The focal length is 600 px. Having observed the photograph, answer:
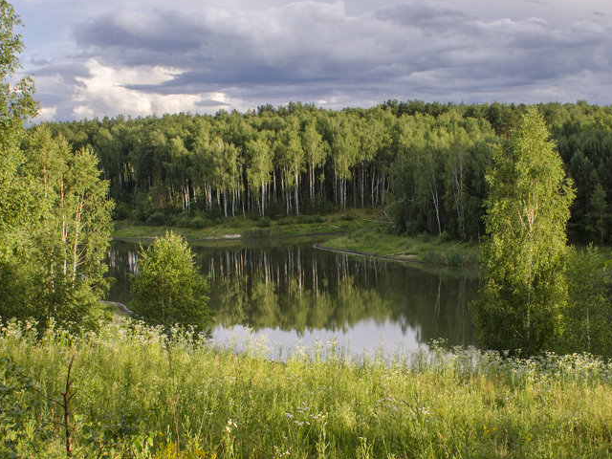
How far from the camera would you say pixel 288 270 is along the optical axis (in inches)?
2167

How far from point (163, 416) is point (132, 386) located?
93 cm

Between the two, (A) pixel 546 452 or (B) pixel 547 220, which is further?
(B) pixel 547 220

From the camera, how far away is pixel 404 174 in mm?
76258

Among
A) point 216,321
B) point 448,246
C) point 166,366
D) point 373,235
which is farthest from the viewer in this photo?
point 373,235

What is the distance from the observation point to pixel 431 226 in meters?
68.4

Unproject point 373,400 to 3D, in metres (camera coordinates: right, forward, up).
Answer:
(0.70, 6.09, -1.76)

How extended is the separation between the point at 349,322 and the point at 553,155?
15.9 metres

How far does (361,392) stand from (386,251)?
58.4 m

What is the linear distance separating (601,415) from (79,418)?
4.41 meters

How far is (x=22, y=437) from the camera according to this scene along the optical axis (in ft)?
12.9

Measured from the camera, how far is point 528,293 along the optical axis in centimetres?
2023

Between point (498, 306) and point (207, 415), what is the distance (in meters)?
17.2

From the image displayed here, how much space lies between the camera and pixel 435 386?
7.13m

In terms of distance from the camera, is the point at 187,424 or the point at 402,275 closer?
the point at 187,424

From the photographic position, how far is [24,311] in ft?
85.0

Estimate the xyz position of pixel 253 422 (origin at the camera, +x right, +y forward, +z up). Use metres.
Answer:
(-0.45, 5.12, -1.67)

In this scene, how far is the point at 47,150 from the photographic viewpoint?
30.4 metres

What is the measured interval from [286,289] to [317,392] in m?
39.6

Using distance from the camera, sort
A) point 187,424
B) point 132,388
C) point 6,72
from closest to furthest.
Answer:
point 187,424 → point 132,388 → point 6,72

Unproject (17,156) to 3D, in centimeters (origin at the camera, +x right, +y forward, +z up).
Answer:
(-662, 1432, 164)

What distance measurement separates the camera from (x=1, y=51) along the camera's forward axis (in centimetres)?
1417

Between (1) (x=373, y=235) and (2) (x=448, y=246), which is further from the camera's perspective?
(1) (x=373, y=235)
